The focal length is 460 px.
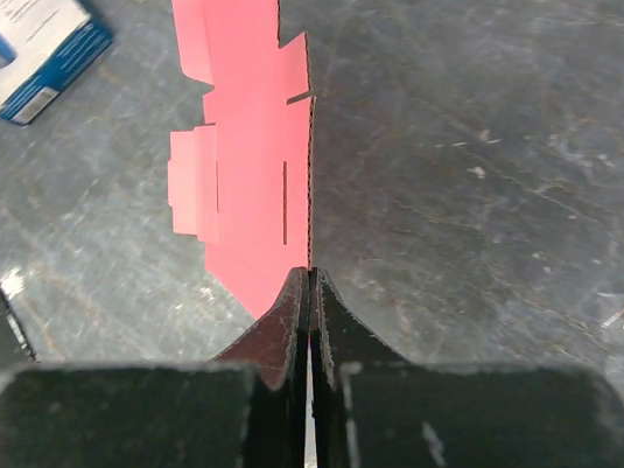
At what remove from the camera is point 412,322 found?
299 millimetres

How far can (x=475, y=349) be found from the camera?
0.288 meters

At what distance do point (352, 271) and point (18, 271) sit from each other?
282mm

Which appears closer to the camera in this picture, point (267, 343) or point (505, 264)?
point (267, 343)

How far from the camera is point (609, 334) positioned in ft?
0.886

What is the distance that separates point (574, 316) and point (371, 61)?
0.217 m

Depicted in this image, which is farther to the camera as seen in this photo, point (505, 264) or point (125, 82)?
point (125, 82)

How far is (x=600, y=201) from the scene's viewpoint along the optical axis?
280 millimetres

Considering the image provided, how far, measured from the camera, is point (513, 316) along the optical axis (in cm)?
28.4

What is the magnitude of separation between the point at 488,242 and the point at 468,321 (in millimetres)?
52

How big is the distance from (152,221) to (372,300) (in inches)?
7.09

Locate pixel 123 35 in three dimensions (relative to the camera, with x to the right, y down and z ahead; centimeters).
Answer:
(-16.1, -16.9, 38.4)

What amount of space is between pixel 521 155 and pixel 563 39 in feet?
0.276

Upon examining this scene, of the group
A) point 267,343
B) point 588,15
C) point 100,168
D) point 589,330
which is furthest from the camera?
point 100,168

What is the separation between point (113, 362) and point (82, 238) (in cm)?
10.2

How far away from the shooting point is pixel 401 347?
0.980 feet

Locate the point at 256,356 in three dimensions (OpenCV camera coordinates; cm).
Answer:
(-1.0, 2.2, 8.1)

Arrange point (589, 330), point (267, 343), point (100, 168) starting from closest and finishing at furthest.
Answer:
point (267, 343) < point (589, 330) < point (100, 168)

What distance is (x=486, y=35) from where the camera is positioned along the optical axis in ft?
1.014

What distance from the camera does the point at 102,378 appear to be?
3.4 cm

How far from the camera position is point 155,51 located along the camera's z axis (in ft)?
1.226

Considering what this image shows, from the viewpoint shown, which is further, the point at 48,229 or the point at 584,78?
the point at 48,229

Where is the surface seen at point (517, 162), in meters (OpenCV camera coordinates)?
(0.134, -0.047, 0.295)
